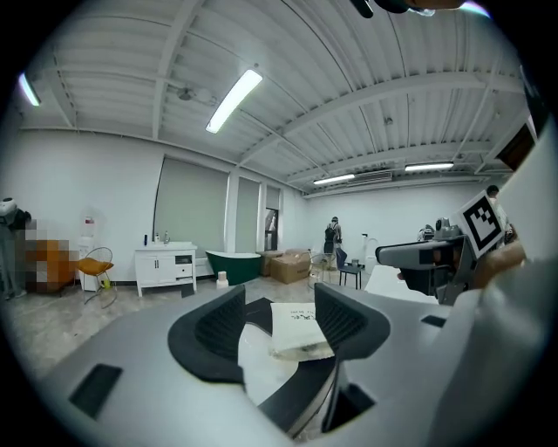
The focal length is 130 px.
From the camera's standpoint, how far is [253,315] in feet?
1.65

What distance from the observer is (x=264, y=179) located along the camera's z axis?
12.393 ft

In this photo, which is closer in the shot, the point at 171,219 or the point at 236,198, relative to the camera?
the point at 171,219

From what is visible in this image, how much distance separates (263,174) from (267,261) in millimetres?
2288

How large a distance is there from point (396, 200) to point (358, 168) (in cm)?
151.8

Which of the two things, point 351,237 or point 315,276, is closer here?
point 315,276

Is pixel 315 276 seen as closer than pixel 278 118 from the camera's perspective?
No

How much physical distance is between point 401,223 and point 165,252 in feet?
17.94

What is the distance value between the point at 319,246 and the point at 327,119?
390.9cm

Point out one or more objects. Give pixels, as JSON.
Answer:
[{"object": "bag", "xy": [299, 327]}]

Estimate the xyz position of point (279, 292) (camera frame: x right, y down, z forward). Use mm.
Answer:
(6, 1266, 2228)

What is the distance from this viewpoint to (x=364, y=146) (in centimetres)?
217.6

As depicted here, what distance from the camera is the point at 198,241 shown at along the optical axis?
2.52m

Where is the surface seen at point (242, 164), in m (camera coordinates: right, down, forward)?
(-0.871, -1.398, 2.938)

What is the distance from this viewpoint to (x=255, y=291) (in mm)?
2202

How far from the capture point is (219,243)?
9.399 ft

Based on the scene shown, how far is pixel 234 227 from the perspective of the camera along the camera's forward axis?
119.00 inches

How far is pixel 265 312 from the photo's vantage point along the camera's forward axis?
535mm
